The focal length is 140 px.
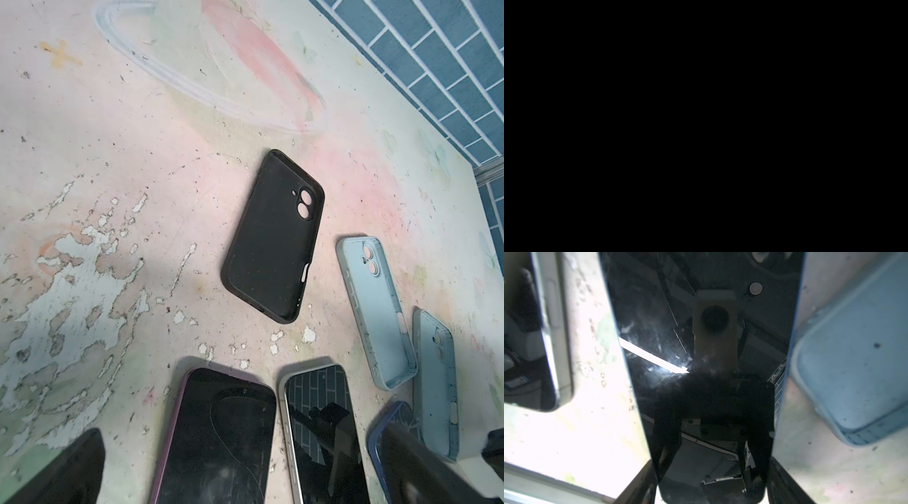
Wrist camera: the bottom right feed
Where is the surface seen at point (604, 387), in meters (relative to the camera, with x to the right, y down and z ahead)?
(-0.056, 0.002, 0.076)

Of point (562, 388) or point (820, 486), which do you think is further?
point (820, 486)

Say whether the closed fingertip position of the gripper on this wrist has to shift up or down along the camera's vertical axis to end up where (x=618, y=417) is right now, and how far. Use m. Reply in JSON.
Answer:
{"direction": "up", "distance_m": 0.032}

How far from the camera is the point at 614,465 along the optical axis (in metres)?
0.097

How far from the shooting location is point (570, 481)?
0.104m

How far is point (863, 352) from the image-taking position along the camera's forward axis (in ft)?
0.224

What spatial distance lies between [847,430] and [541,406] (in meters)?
0.170

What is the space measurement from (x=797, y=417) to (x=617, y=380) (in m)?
0.102

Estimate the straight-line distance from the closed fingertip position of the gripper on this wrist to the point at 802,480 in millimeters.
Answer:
69

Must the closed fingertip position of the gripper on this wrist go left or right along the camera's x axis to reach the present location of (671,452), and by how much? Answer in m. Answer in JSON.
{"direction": "left", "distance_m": 0.018}

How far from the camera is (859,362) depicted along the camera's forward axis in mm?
70

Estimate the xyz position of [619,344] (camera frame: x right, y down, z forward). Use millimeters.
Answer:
(-43, -17, 68)

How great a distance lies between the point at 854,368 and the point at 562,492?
0.209 meters

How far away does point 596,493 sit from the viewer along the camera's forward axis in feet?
0.360

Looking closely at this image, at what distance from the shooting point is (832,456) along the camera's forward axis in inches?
3.68

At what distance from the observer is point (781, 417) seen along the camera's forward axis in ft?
0.270

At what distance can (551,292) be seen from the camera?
59 mm

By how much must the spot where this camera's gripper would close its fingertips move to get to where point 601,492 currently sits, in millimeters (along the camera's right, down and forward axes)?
(-81, 27, 13)

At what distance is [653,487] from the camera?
0.070 metres

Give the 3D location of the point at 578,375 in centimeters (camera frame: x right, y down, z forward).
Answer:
(-6.8, -0.4, 7.4)

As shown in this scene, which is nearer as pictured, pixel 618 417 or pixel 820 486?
pixel 618 417

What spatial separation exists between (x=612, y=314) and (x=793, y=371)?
89 mm

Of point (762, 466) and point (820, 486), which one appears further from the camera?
point (820, 486)

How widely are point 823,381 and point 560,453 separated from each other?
0.166 meters
